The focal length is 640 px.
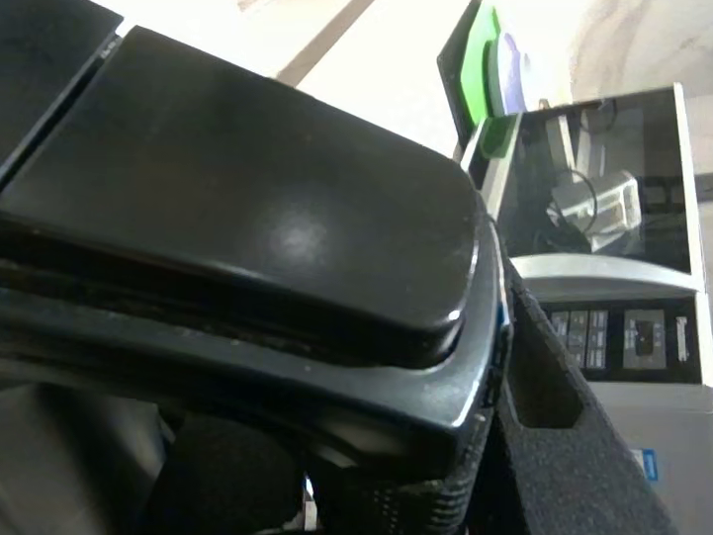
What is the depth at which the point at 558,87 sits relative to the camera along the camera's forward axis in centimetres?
140.5

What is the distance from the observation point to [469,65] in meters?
0.916

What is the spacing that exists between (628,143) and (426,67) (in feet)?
0.892

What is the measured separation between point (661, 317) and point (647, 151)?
0.248 metres

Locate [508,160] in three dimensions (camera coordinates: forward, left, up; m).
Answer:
(0.807, -0.191, 0.134)

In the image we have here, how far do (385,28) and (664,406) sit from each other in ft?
1.633

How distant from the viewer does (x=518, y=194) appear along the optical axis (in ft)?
2.440

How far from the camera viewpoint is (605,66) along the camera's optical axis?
4.779 ft

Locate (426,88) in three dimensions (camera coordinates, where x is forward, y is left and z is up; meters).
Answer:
(0.836, -0.091, 0.235)

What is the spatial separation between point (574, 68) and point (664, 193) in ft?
3.052

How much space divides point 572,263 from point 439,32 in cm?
45.2

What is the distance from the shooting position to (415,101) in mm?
800

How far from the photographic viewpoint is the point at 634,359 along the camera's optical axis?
0.521 m

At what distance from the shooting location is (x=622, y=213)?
25.27 inches

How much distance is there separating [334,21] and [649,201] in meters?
0.405

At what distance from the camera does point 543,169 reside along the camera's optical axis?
29.95 inches

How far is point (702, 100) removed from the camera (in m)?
1.429

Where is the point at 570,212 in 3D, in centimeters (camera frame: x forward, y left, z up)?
(67.4, -22.2, 5.8)
